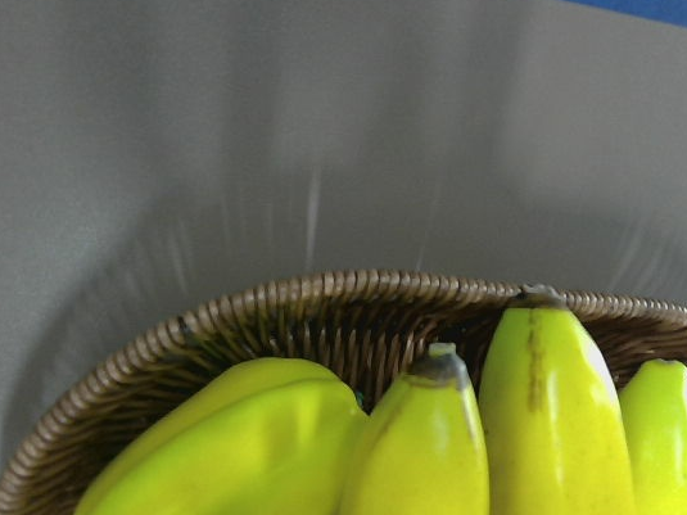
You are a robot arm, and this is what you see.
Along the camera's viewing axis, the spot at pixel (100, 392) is 0.162 meters out.
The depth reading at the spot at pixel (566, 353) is 0.160 meters.
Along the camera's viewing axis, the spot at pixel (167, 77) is 0.178 meters out.
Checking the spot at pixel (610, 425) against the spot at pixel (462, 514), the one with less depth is the spot at pixel (462, 514).
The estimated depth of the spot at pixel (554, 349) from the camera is 0.161 meters.
